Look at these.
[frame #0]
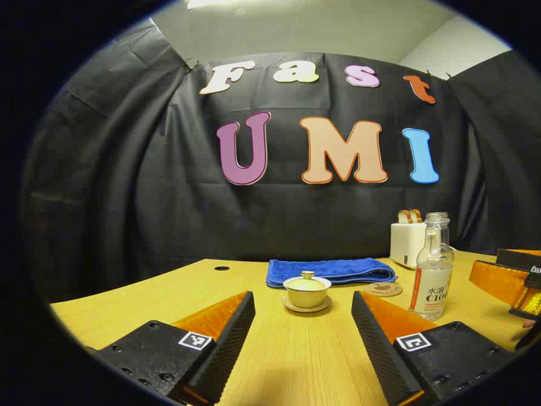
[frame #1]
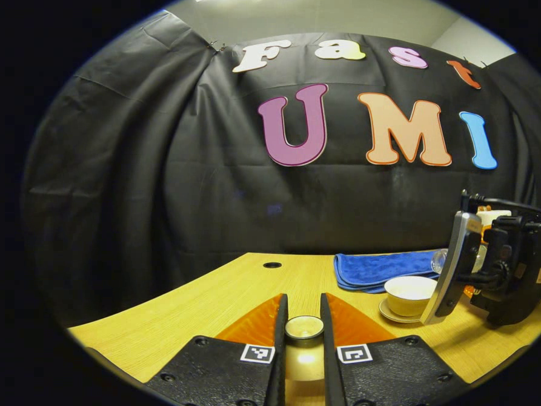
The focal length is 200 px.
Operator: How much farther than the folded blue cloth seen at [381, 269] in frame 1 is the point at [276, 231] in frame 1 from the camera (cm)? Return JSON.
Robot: {"estimate_cm": 32.0}
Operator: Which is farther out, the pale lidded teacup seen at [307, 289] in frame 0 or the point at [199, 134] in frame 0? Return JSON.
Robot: {"estimate": "point at [199, 134] in frame 0"}
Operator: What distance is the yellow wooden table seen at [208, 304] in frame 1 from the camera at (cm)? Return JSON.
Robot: {"estimate_cm": 27.8}
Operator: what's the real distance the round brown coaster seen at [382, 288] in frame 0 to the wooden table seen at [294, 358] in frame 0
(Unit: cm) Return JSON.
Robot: {"estimate_cm": 28.2}
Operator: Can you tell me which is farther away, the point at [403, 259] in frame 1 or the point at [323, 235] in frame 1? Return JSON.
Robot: {"estimate": "point at [323, 235] in frame 1"}
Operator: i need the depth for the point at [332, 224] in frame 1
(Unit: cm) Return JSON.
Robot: {"estimate_cm": 59.9}
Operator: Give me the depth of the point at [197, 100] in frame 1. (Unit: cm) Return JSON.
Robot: {"estimate_cm": 65.3}
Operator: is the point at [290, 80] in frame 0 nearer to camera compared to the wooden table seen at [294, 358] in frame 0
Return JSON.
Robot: {"estimate": false}
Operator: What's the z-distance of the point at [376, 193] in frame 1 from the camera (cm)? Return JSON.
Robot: {"estimate_cm": 54.4}
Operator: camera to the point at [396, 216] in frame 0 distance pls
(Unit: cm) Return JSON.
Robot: {"estimate_cm": 62.6}
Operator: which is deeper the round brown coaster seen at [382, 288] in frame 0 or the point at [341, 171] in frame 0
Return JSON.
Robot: {"estimate": "point at [341, 171] in frame 0"}
